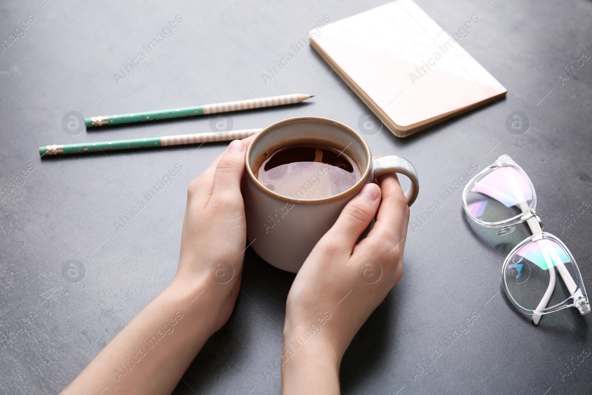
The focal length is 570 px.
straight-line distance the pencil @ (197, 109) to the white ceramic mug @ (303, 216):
19.2 cm
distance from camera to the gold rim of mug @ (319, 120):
36.6 cm
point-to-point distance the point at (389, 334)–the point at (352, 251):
6.8 cm
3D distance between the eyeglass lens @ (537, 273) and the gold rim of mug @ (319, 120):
18.4 cm
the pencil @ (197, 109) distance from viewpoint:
48.2 cm
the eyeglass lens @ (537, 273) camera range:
39.2 cm
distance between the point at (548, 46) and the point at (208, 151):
34.1 cm
